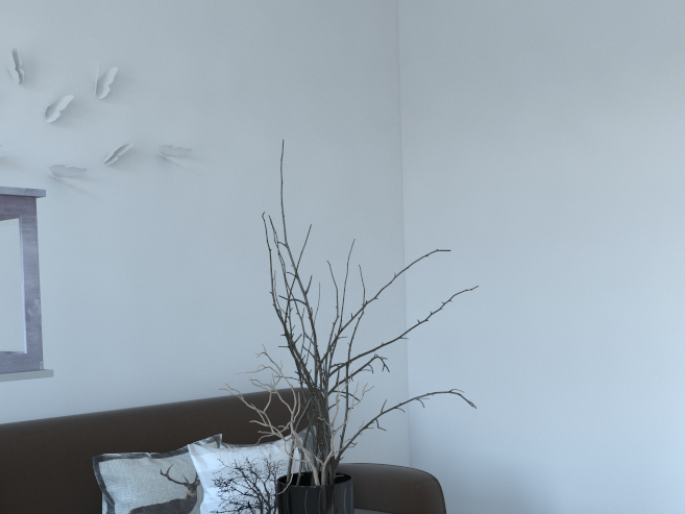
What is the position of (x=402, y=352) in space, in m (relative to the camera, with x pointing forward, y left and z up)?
(4.32, -0.28, -0.45)

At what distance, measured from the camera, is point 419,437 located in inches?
169

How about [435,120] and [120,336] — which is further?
[435,120]

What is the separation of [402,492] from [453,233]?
1397 mm

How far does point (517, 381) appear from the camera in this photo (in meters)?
3.91

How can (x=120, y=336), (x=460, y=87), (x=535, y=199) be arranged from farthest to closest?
(x=460, y=87) > (x=535, y=199) > (x=120, y=336)

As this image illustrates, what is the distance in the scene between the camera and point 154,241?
3.36m

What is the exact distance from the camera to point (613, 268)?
143 inches

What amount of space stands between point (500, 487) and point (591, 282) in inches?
38.9

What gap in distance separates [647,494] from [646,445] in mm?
189

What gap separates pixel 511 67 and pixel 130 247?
1.78 metres

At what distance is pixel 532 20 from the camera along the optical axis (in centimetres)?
390

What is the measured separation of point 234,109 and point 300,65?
0.44m

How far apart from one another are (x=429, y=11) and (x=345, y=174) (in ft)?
2.79

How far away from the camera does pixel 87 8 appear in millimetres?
3218

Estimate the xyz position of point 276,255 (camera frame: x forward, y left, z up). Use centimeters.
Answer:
(378, 27, 0)

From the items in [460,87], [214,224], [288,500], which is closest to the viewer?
[288,500]

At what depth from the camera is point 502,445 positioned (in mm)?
3963

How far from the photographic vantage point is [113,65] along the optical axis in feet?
10.8

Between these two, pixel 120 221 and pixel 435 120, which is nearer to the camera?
pixel 120 221

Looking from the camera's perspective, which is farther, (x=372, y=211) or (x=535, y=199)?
(x=372, y=211)

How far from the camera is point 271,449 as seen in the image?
3024mm

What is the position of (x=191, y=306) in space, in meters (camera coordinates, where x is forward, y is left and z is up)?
(3.46, 0.57, -0.18)
